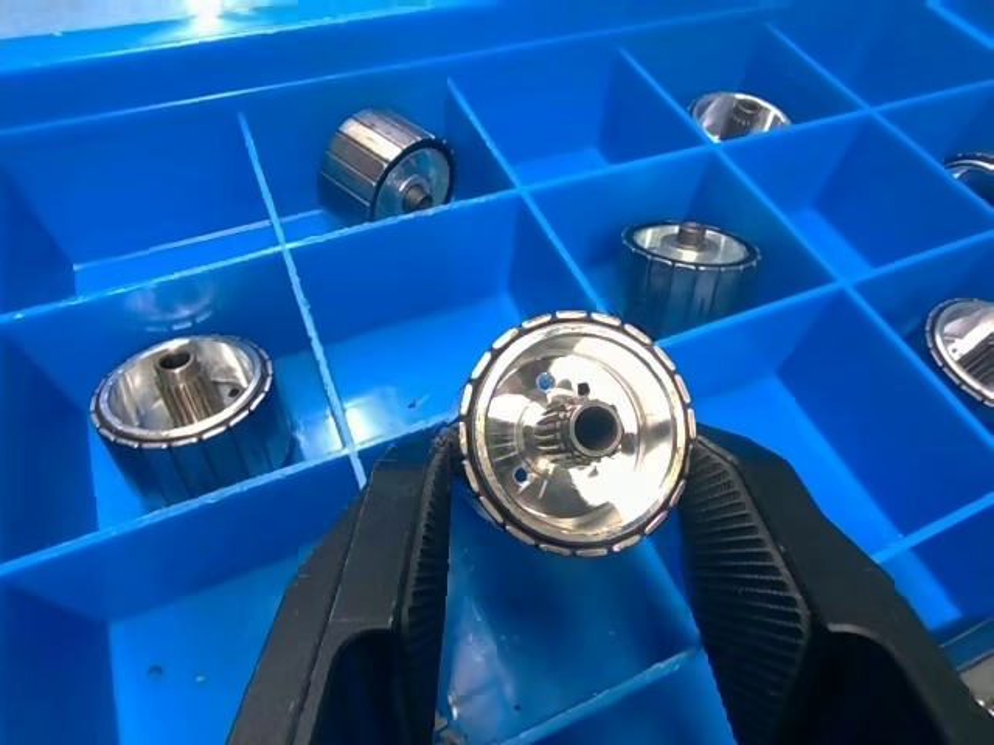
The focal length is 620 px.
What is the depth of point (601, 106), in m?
0.19
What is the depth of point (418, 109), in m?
0.16
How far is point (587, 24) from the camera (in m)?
0.17
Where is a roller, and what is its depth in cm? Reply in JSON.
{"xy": [575, 433], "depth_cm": 9.1}
